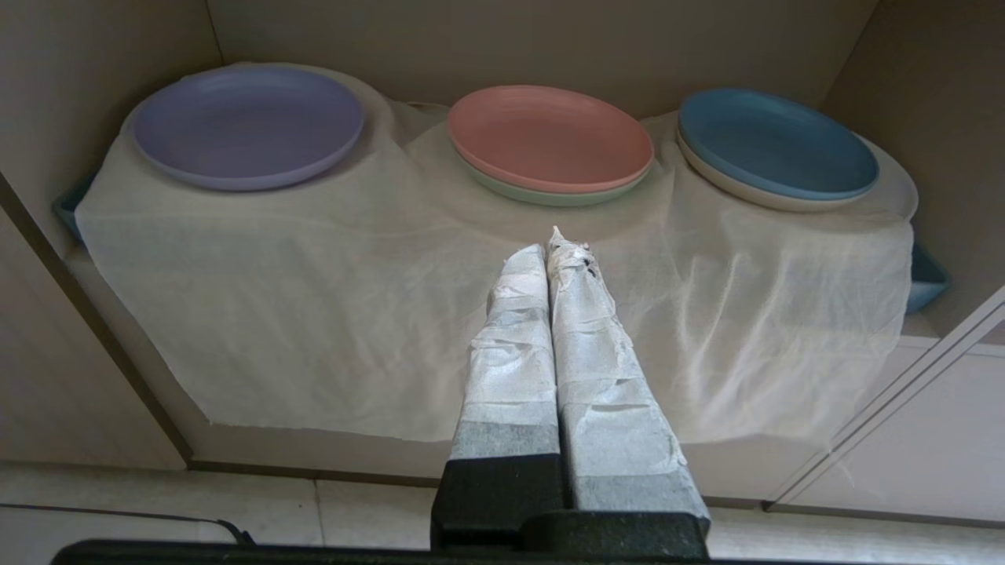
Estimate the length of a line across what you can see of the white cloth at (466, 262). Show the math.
Actual size: about 70.9 cm
Opposite edges: (79, 228), (903, 302)
Size in pixels = sqrt((903 - 79)^2 + (302 - 228)^2) = 827 px
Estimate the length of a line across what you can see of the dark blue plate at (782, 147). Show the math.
Actual size: about 18.8 cm
Opposite edges: (680, 113), (876, 179)
Size in pixels = sqrt((876 - 680)^2 + (179 - 113)^2) = 207 px
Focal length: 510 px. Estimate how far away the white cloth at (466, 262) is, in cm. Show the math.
Depth = focal length * actual size / size in pixels = 510 * 70.9 / 827 = 43.7 cm
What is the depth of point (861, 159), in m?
0.492
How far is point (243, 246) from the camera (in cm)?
41.5
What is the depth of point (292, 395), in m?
0.543
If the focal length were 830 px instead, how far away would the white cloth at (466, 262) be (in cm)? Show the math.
Depth = focal length * actual size / size in pixels = 830 * 70.9 / 827 = 71.2 cm
